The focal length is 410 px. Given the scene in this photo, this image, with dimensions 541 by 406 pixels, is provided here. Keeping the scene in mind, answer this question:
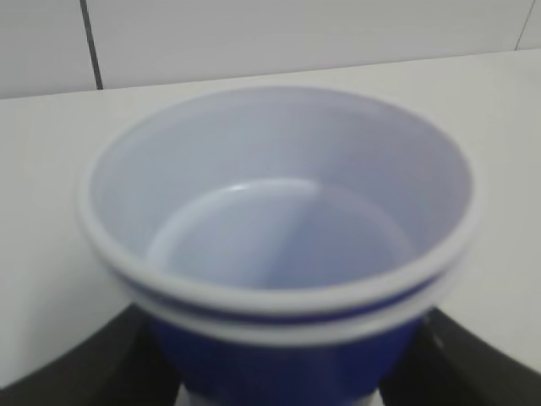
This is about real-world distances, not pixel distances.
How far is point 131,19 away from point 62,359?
0.266 meters

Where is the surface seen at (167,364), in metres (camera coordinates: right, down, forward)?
(-0.024, 0.040, 0.096)

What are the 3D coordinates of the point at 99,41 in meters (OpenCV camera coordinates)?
(-0.118, -0.101, 0.289)

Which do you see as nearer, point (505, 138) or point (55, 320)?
point (55, 320)

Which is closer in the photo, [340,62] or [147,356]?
[147,356]

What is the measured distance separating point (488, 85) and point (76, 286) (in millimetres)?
341

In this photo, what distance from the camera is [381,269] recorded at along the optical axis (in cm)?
11.2

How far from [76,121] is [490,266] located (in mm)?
243

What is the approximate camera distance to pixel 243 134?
0.117 meters

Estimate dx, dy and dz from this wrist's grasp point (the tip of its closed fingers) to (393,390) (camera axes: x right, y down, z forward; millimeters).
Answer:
(26, 15, -23)

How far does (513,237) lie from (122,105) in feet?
0.804

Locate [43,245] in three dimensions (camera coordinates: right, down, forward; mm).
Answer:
(-96, 24, 176)

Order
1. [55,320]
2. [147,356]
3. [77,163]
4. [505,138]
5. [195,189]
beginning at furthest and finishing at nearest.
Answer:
[505,138], [77,163], [55,320], [195,189], [147,356]

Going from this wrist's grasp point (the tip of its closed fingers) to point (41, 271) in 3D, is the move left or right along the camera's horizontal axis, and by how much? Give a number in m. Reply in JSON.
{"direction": "left", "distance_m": 0.092}

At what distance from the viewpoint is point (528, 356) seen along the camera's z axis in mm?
147

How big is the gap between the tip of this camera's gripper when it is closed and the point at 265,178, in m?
0.035

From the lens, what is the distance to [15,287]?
15.9cm

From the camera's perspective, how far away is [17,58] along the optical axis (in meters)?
0.275

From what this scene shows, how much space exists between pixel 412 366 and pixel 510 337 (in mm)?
90

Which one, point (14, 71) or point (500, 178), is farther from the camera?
point (14, 71)

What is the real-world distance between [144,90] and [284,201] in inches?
8.68

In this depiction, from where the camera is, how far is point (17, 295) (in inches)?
6.12

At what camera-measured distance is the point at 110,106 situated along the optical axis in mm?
281

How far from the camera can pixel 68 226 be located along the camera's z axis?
0.612 ft

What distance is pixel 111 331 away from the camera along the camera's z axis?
0.084 m

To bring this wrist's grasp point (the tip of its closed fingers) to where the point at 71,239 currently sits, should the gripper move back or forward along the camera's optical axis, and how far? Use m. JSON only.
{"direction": "forward", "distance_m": 0.060}

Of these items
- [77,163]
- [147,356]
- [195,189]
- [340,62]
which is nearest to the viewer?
[147,356]
